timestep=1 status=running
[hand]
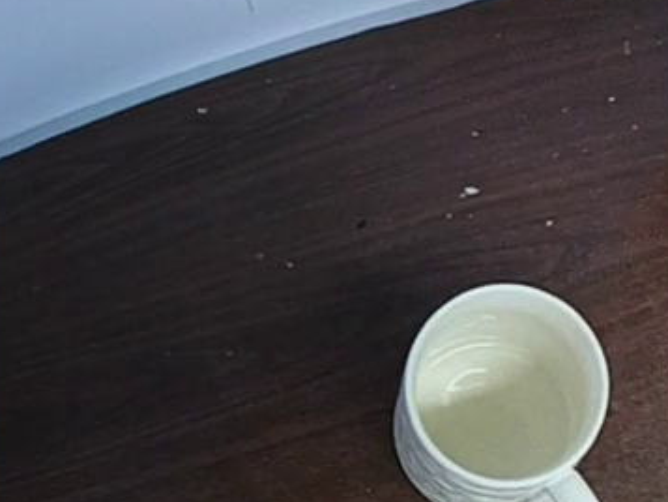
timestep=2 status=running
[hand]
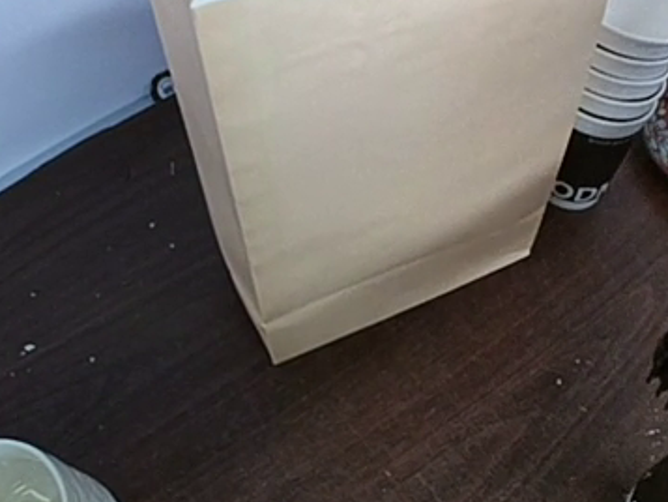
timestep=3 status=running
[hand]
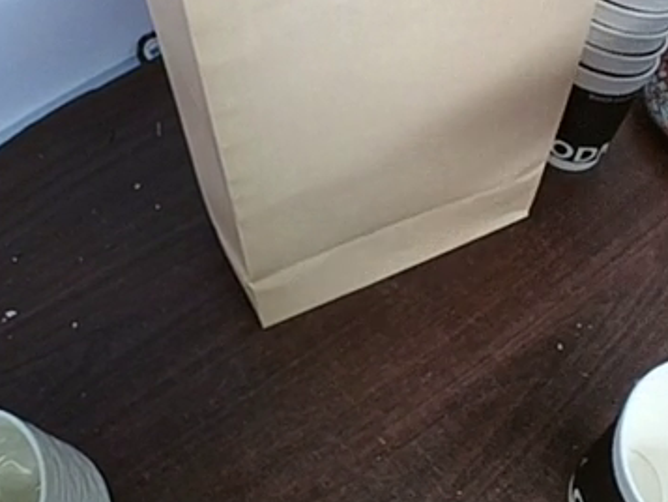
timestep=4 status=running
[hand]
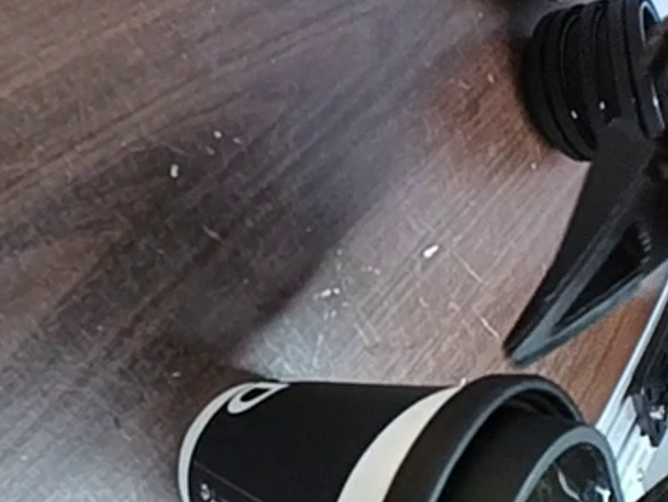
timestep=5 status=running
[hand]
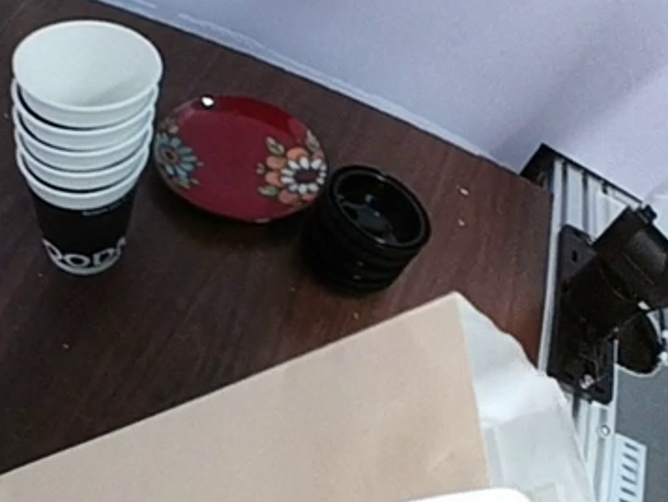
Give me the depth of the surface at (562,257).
It's about 617 millimetres away.
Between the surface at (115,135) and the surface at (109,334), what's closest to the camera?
The closer one is the surface at (115,135).
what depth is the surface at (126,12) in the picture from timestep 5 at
667 millimetres from the camera.
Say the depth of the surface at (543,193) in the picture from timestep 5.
Its depth is about 681 millimetres.
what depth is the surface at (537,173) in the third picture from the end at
406 millimetres.
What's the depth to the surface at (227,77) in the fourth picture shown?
Somewhere near 218 millimetres.
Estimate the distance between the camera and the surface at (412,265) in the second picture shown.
Close to 394 millimetres.
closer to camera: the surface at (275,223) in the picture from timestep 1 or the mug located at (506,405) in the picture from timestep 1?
Going with the mug located at (506,405) in the picture from timestep 1.
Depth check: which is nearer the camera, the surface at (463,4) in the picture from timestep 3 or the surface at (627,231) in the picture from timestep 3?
The surface at (463,4) in the picture from timestep 3.
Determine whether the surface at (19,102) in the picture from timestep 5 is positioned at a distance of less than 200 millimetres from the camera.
No
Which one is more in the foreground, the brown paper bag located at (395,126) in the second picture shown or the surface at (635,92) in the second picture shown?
The brown paper bag located at (395,126) in the second picture shown is nearer.
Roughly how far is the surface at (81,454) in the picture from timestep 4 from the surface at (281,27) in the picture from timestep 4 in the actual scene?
Close to 171 millimetres.
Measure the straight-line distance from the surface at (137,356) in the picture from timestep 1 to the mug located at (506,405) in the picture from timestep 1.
225 millimetres
